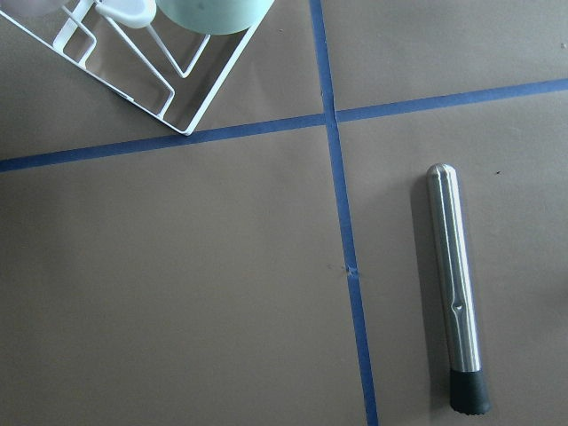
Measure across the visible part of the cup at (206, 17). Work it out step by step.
True size ≈ 5.8 cm
Edges: (169, 17), (262, 17)
Size in pixels = 262 - 169 = 93 px
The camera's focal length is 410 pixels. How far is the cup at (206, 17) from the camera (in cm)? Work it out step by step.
Depth = focal length * true size / size in pixels = 410 * 5.8 / 93 = 25.6 cm
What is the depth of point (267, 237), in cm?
35.6
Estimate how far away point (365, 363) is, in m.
0.362
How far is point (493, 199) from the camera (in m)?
0.357
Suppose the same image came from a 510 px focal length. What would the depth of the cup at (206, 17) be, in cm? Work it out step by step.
Depth = focal length * true size / size in pixels = 510 * 5.8 / 93 = 31.8 cm
